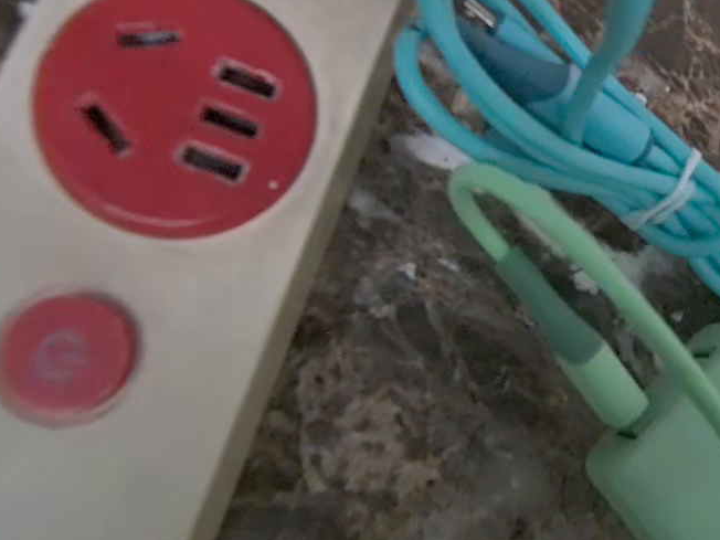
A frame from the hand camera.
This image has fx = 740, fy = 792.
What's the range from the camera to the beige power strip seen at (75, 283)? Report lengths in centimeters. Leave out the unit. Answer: 12.1
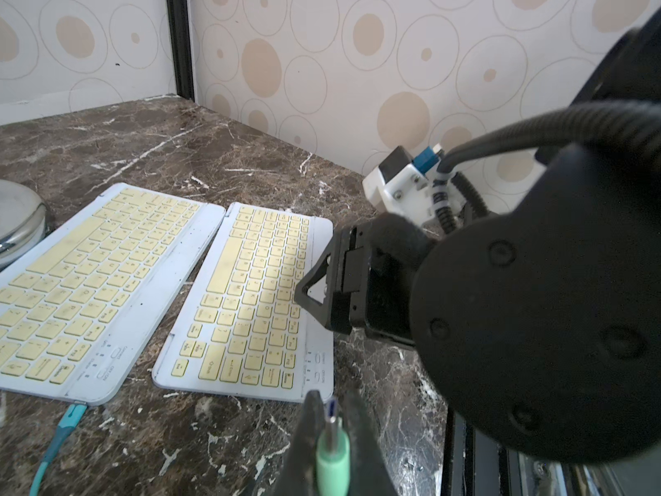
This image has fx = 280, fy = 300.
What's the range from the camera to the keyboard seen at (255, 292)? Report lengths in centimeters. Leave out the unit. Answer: 29.6
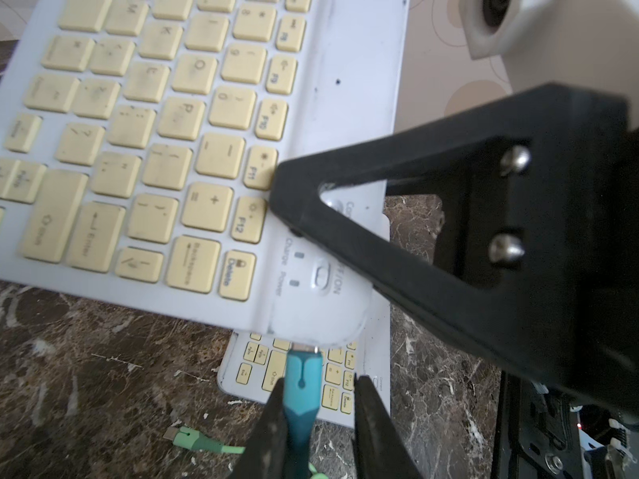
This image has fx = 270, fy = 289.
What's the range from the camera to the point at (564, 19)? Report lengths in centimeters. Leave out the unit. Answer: 8.5
